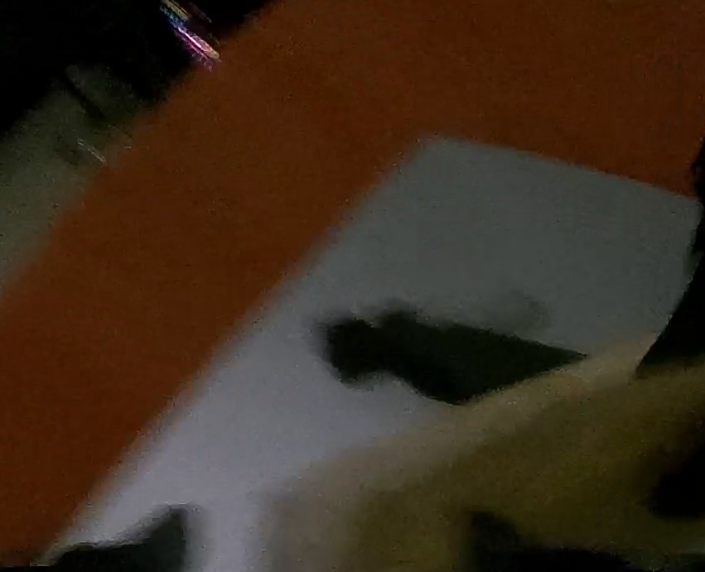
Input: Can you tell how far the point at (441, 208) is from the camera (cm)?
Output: It's 31.8 cm away.
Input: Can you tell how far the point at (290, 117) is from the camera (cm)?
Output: It's 47.9 cm away.
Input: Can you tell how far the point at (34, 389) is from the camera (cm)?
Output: It's 37.4 cm away.
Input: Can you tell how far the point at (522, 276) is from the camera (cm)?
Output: It's 26.9 cm away.
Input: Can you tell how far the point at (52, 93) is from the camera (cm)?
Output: It's 256.3 cm away.
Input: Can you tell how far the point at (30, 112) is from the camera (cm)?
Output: It's 255.8 cm away.
